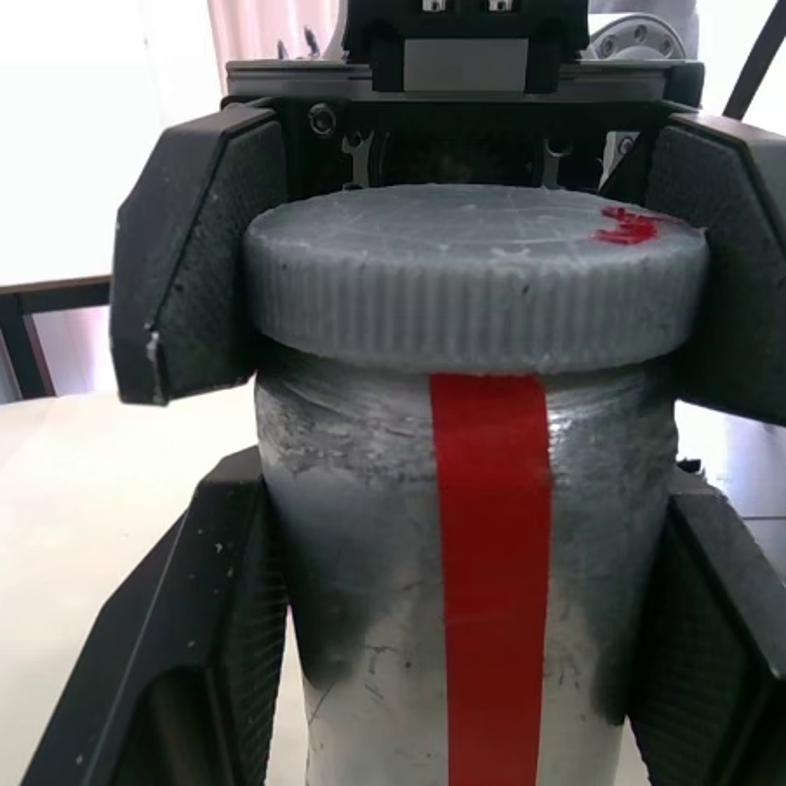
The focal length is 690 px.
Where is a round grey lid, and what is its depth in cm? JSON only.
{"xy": [459, 279], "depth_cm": 5.5}
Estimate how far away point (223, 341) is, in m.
0.065
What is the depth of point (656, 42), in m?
0.205
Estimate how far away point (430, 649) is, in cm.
6.8
